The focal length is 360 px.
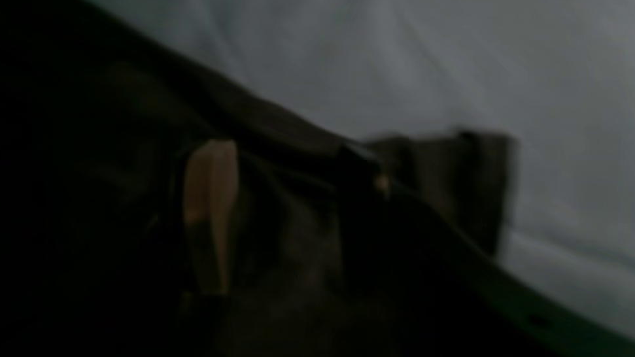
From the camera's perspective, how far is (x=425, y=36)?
27.0cm

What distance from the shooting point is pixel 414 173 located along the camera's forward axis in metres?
0.21

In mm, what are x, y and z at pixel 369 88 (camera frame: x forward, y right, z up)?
(253, 34, 62)

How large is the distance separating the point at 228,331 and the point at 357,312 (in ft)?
0.24

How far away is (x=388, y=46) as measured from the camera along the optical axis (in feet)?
0.86

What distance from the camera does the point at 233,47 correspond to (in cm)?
23.9

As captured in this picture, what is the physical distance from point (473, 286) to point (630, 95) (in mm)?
329

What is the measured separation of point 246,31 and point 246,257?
152 millimetres

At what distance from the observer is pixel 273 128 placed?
22.5 cm

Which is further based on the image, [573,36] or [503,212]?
[573,36]

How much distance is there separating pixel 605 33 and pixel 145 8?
1.146 ft

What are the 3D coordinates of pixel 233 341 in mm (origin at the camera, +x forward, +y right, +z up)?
(188, -46, -88)

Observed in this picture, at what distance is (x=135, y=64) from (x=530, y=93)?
0.28 meters

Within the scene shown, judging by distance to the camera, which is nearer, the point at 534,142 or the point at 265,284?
the point at 265,284

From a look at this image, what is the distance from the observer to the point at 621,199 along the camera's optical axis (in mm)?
276

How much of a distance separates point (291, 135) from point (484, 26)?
0.17 metres

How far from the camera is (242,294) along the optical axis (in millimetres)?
196

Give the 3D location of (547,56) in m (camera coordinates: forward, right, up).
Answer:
(0.290, 0.173, 0.092)

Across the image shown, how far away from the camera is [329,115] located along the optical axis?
0.24 meters

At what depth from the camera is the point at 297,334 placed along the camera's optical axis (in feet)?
0.65
